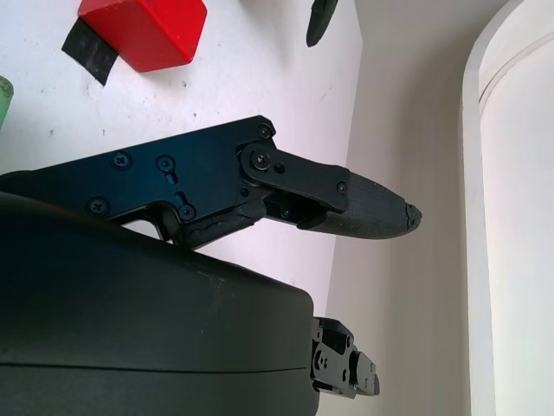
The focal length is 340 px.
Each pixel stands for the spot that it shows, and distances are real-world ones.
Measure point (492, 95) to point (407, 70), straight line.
25.1 centimeters
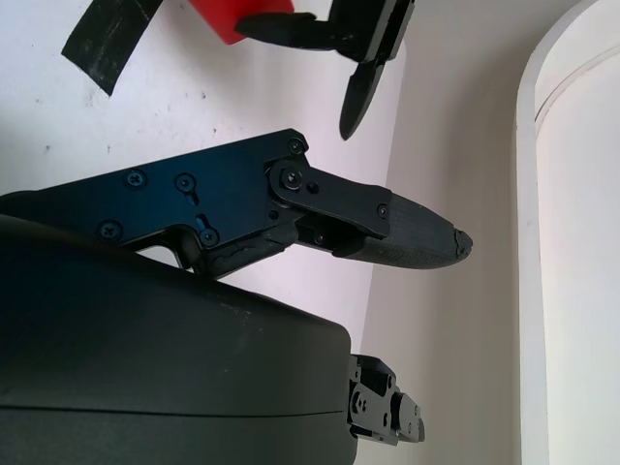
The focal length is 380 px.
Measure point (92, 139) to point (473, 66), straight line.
90.2 centimeters
